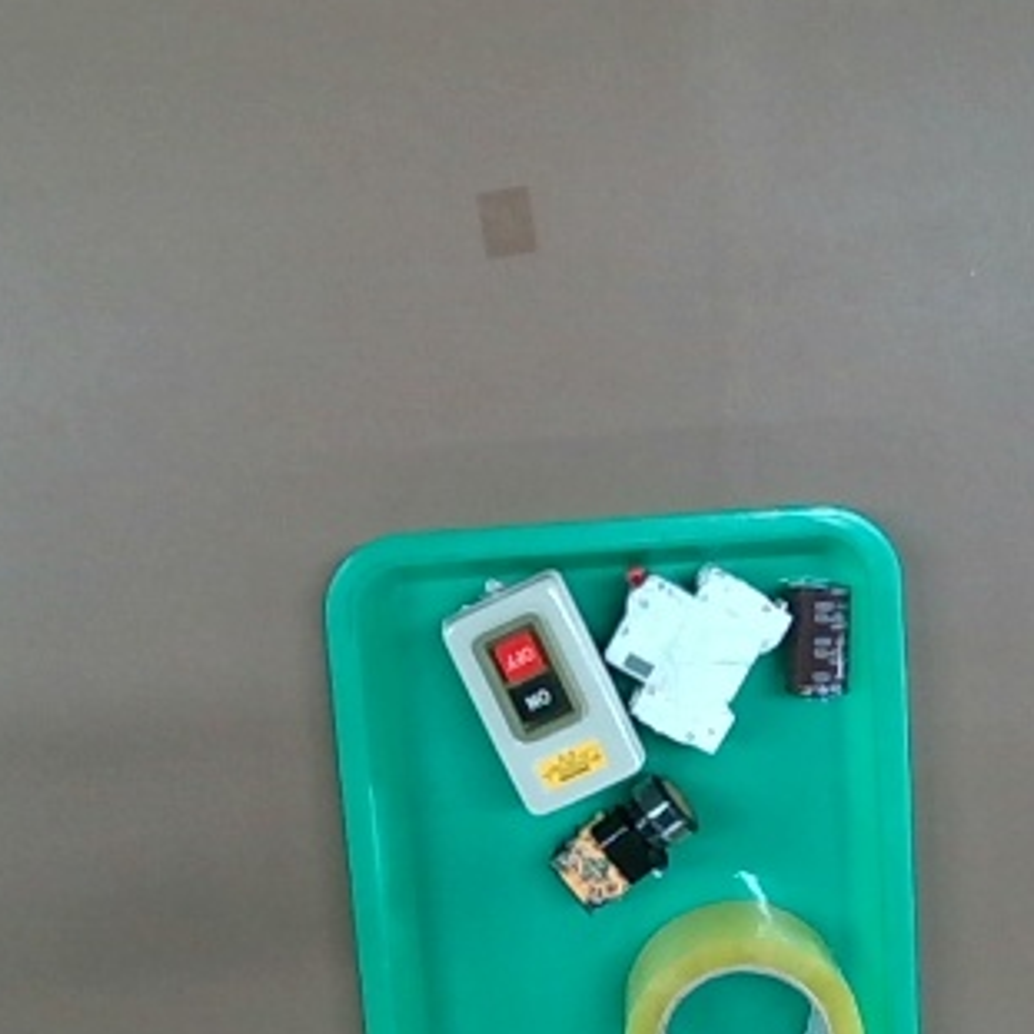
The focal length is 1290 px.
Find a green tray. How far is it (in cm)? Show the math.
Location: (490, 979)
Opposite edges: (354, 879), (911, 840)
Span in pixels = sqrt((911 - 354)**2 + (879 - 840)**2) = 558 px
Real span ~ 26.4 cm
Depth = focal length * real span / span in pixels = 1290 * 26.4 / 558 = 61.0 cm
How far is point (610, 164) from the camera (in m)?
0.59
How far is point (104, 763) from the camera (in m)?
0.63
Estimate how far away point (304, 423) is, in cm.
60.6
